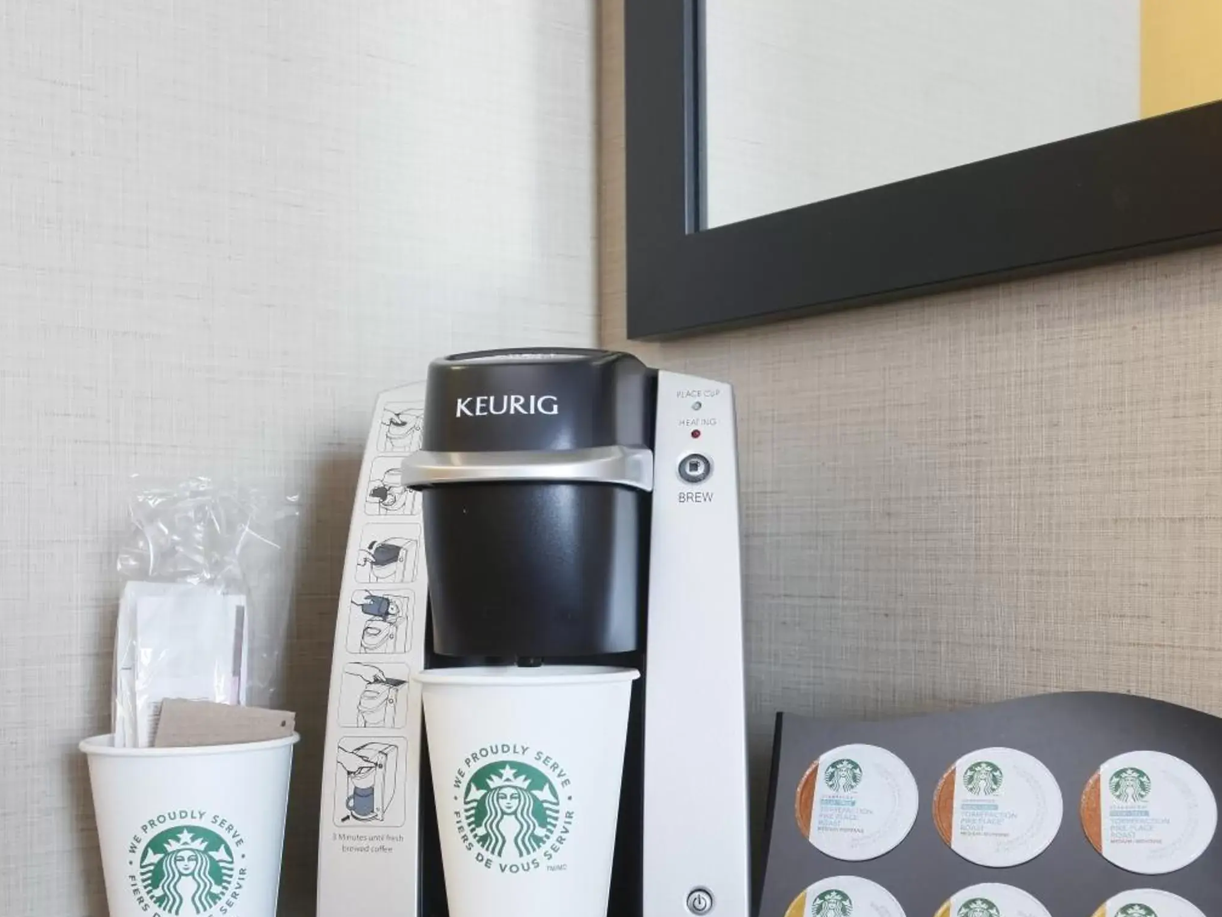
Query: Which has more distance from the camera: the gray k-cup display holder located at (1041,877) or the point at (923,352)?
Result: The point at (923,352).
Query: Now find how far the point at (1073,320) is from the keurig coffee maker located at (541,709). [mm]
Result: 291 mm.
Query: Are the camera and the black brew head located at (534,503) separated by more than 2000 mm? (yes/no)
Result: No.
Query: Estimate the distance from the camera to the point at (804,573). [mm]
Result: 1028 mm.
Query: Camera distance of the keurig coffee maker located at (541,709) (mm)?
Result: 822 mm.
